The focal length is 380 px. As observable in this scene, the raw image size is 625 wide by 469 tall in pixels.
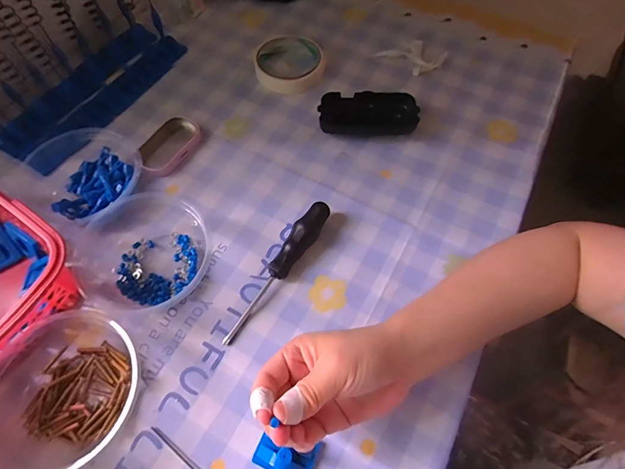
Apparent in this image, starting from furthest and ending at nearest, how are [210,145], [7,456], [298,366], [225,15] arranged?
1. [225,15]
2. [210,145]
3. [7,456]
4. [298,366]

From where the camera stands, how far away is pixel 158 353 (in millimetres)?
331

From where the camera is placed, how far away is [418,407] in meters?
0.311

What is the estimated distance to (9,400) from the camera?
1.019 ft

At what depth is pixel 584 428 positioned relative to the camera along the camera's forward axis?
1.965ft

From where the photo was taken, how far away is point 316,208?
37.1 centimetres

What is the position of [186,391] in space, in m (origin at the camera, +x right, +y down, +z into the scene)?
(-0.106, 0.133, 0.317)

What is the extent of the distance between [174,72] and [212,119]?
4.08 inches

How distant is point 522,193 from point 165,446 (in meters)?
0.413

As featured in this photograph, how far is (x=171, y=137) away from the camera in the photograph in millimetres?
437

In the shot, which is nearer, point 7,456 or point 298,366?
point 298,366

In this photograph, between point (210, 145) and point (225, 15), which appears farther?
point (225, 15)

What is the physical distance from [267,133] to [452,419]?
348 mm

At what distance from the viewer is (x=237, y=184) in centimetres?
41.3

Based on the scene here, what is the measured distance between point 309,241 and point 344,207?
66 millimetres

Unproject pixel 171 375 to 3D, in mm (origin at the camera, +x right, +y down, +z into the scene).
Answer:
(-122, 121, 323)

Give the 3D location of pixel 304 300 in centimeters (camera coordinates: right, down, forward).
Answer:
(-0.7, 6.2, 35.2)

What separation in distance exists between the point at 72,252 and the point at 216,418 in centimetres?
21.7

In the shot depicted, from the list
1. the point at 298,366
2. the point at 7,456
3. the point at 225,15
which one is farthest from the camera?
the point at 225,15

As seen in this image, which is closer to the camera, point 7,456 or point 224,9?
point 7,456

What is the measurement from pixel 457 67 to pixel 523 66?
88 millimetres

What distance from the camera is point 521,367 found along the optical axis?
63.8 cm

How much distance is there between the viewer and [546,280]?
0.963 ft
